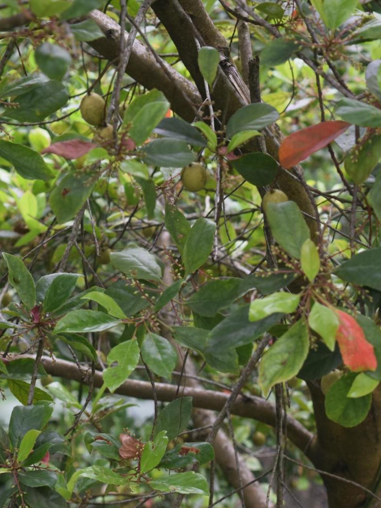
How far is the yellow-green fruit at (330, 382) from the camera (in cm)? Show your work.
Edges: (341, 371), (322, 393)
Physical span ≈ 3.1 cm
Span in the image = √((341 − 322)² + (393 − 371)²) = 29 px
Focal length ≈ 1860 px
Depth = focal length × physical span / span in the image = 1860 × 3.1 / 29 = 198.8 cm
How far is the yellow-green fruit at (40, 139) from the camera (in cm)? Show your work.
Edges: (39, 127), (39, 152)
Physical span ≈ 3.8 cm
Span in the image = 152 − 127 = 25 px
Depth = focal length × physical span / span in the image = 1860 × 3.8 / 25 = 282.7 cm
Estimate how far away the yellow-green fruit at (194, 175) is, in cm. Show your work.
Edges: (194, 162), (194, 192)
Physical span ≈ 3.1 cm
Span in the image = 192 − 162 = 30 px
Depth = focal length × physical span / span in the image = 1860 × 3.1 / 30 = 192.2 cm
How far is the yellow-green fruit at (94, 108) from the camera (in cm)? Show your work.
Edges: (92, 92), (92, 126)
Physical span ≈ 3.4 cm
Span in the image = 126 − 92 = 34 px
Depth = focal length × physical span / span in the image = 1860 × 3.4 / 34 = 186.0 cm
